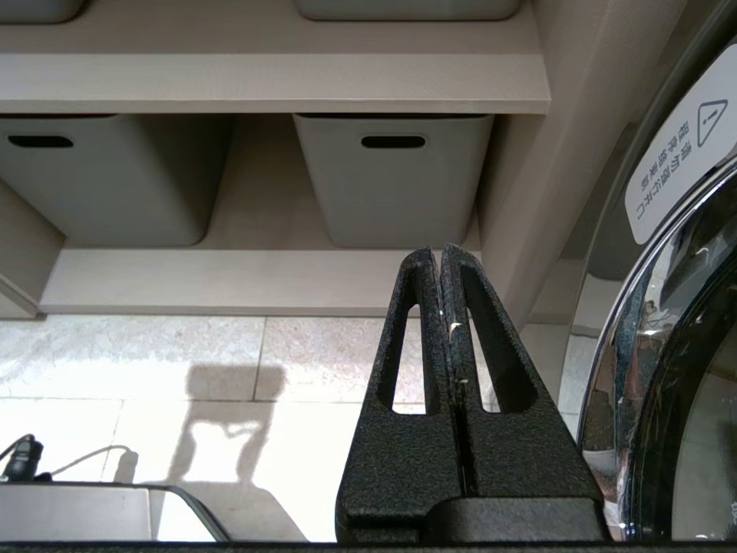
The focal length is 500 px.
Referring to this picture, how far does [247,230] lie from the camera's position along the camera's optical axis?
89.3 cm

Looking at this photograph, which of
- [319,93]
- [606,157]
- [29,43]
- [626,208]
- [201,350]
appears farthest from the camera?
[201,350]

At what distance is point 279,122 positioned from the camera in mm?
1015

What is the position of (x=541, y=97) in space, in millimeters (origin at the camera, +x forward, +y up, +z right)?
(439, 161, 157)

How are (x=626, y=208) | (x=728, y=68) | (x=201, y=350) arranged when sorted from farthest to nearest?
(x=201, y=350), (x=626, y=208), (x=728, y=68)

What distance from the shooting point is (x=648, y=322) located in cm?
25.3

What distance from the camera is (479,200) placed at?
2.640 ft

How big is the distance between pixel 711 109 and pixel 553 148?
23.8 cm

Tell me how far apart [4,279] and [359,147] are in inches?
22.63

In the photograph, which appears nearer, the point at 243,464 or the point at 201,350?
the point at 243,464

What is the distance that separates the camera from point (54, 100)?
473 millimetres

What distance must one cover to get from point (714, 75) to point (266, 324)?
73.7cm

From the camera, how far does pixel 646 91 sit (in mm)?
349

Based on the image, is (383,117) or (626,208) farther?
(383,117)

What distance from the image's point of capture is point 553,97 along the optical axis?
0.432m

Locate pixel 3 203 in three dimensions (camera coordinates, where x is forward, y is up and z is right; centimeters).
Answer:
(75.7, 10.7, -53.8)

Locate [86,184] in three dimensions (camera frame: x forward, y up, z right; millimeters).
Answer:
(728, 131, -402)

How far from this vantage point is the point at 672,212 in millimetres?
222

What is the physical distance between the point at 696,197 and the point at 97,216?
82.3cm

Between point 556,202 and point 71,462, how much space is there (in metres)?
0.761

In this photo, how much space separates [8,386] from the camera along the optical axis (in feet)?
2.661

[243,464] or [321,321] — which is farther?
[321,321]

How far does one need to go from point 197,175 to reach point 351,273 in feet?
0.984
